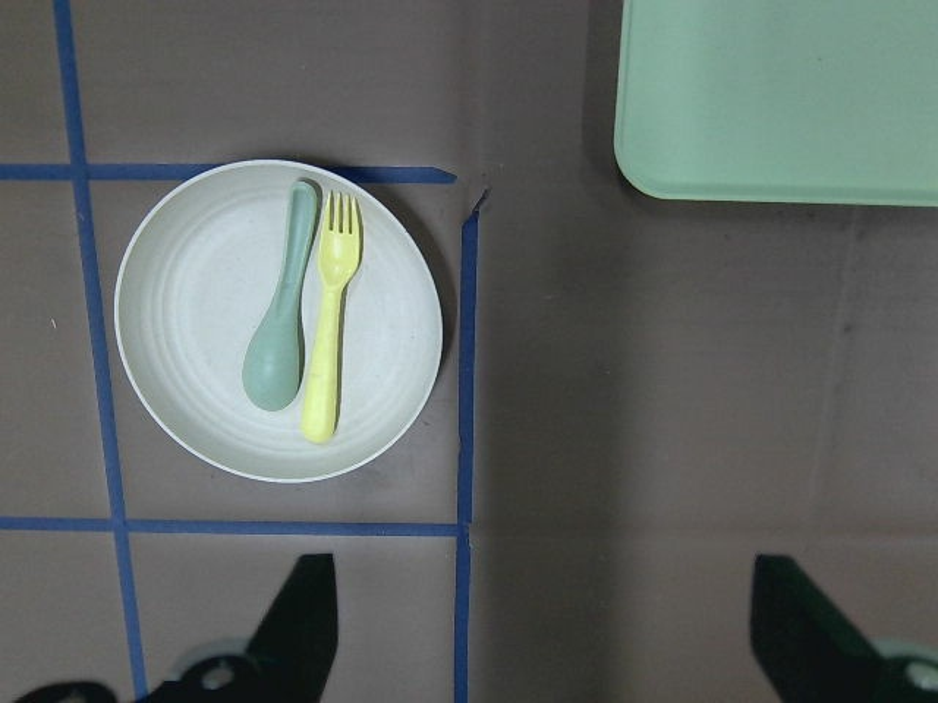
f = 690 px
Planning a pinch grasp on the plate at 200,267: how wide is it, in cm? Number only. 20.2
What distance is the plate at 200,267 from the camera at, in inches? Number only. 17.3
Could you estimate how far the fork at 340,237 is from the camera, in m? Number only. 0.424
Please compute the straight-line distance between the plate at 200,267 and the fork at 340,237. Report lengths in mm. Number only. 96
